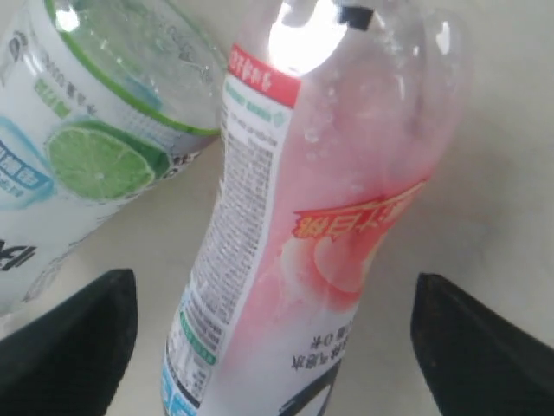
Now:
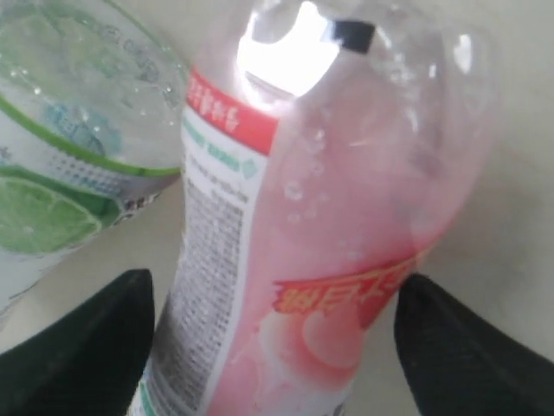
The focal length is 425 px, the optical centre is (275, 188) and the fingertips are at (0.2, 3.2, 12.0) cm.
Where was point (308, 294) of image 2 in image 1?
[320, 222]
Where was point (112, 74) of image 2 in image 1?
[162, 53]
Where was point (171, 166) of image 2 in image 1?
[212, 128]
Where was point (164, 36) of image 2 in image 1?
[203, 24]
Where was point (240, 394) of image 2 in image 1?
[264, 309]
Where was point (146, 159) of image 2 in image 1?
[193, 121]
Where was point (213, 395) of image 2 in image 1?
[242, 311]
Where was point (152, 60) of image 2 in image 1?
[191, 44]
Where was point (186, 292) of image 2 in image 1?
[223, 228]
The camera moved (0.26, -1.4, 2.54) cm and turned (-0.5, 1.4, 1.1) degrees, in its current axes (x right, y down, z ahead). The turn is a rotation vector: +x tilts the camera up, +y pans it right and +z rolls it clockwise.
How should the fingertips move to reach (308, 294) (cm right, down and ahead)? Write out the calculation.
In image 1: (320, 222)
Lens distortion: small
Corrected for the turn = (320, 222) rotated by (0.5, -1.4, -1.1) degrees = (310, 217)
Shift in y = 217 - 294 = -77 px
Pixels from centre = 217 - 188 = 29 px
Depth = (focal length · move down - pixels from centre · move ahead) / shift = (425 · (-1.4) - 29 · 2.54) / (-77) = (-595 - 73.66) / (-77) = -668.66 / (-77) = 8.7 cm
Right of the camera = (x - centre x) · depth / focal length = (308 - 275) · 8.7 / 425 = 0.7 cm
Down from the camera = (y - centre y) · depth / focal length = (294 - 188) · 8.7 / 425 = 2.2 cm
Offset = (right, down, depth) - fingertips = (0.7, 2.2, 8.7) - (0.2, 3.2, 12.0) = (0.5, -1.0, -3.3) cm
Would the fingertips close on that exact spot? no
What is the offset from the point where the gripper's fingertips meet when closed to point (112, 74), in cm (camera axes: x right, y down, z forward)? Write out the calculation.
In image 1: (162, 53)
Lens distortion: small
Corrected for the turn = (162, 53) rotated by (0.5, -1.4, -1.1) degrees = (148, 50)
Shift in x = 148 - 112 = 36 px
Pixels from centre = 148 - 275 = -127 px
Depth = (focal length · move right - pixels from centre · move ahead) / shift = (425 · 0.26 - (-127) · 2.54) / 36 = (110.5 - (-322.58)) / 36 = 433.08 / 36 = 12.0 cm
Right of the camera = (x - centre x) · depth / focal length = (112 - 275) · 12.0 / 425 = -4.6 cm
Down from the camera = (y - centre y) · depth / focal length = (74 - 188) · 12.0 / 425 = -3.2 cm
Offset = (right, down, depth) - fingertips = (-4.6, -3.2, 12.0) - (0.2, 3.2, 12.0) = (-4.8, -6.4, 0.0) cm
Would the fingertips close on that exact spot? no
